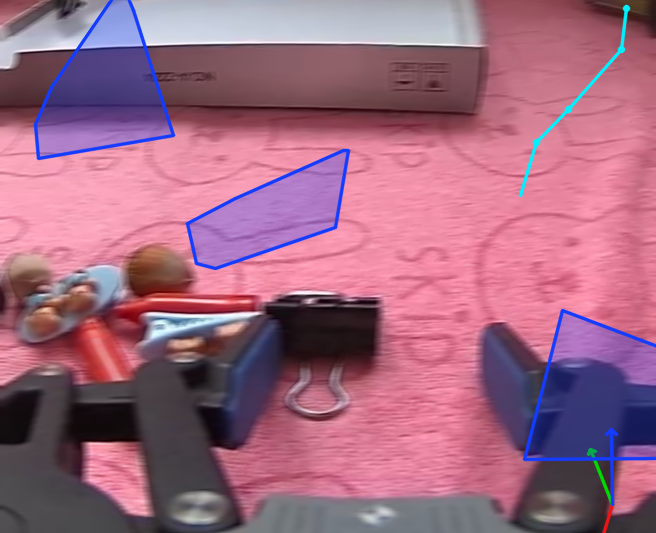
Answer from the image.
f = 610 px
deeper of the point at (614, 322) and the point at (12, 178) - The point at (12, 178)
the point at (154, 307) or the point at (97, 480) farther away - The point at (154, 307)
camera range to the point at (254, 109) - 0.305 meters
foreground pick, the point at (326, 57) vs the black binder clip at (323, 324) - The black binder clip at (323, 324)
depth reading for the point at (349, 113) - 0.298 meters
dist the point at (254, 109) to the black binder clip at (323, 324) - 0.168 meters
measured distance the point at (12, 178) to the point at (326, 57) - 0.162 meters
